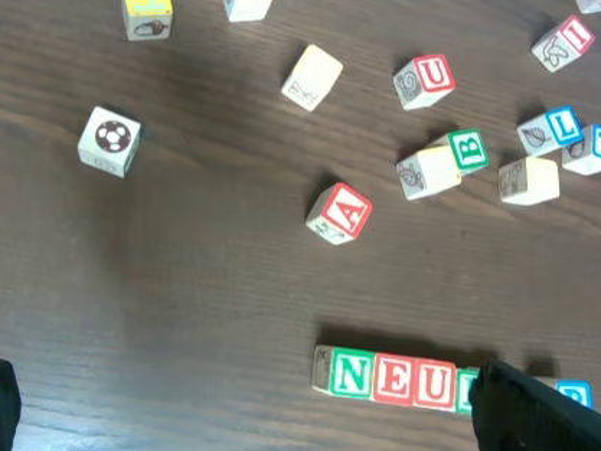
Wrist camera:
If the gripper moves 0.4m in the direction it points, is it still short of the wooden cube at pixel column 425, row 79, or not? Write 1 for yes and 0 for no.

0

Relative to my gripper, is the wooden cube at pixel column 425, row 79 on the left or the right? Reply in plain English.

Relative to the gripper, the wooden cube at pixel column 425, row 79 is on the right.

